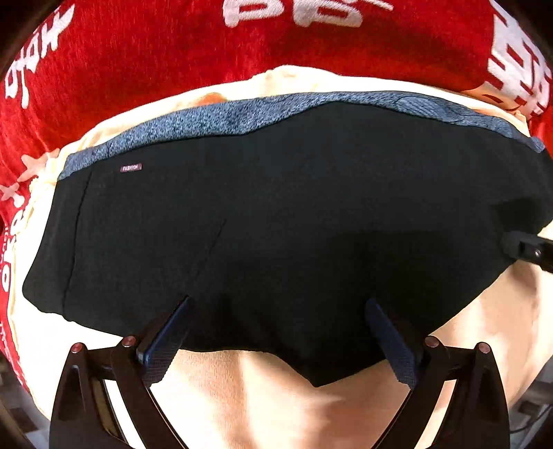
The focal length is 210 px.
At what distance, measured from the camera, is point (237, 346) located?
0.374 ft

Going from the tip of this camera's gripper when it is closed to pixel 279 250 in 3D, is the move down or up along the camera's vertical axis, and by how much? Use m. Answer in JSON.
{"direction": "up", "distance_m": 0.026}

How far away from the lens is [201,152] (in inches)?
5.76

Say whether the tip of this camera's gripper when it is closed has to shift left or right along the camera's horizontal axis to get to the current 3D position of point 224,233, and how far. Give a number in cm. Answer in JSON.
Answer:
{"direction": "left", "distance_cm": 3.3}

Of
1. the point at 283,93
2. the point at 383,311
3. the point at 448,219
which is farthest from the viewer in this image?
the point at 283,93

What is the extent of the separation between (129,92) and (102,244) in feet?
0.511

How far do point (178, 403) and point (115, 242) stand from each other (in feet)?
0.416

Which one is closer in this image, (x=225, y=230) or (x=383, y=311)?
(x=383, y=311)

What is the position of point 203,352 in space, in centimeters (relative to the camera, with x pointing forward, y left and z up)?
(11.7, 4.8, -7.5)

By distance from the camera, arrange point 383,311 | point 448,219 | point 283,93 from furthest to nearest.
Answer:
point 283,93
point 448,219
point 383,311

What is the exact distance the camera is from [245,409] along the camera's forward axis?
10.6 cm

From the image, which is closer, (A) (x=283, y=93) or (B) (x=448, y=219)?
(B) (x=448, y=219)

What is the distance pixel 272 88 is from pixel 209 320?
0.624 ft

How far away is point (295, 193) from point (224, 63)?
145 millimetres

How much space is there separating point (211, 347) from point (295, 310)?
58 millimetres

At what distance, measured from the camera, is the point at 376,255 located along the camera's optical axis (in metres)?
0.119

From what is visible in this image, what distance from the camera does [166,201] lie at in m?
0.136

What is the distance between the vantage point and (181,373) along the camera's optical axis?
0.109 metres

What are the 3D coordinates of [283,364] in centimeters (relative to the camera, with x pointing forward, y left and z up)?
(11.5, -0.4, -8.0)

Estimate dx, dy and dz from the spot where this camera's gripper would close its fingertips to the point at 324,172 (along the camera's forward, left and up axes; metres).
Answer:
(0.003, -0.030, 0.076)

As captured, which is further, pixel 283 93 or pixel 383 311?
pixel 283 93

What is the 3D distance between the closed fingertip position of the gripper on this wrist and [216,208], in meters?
0.066

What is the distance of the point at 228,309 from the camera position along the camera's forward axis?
11.9 centimetres

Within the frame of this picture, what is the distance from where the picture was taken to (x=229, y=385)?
11.1cm

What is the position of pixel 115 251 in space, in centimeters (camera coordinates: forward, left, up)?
(12.7, 12.3, -1.2)

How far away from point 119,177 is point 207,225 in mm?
105

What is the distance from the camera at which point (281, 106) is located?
15.0cm
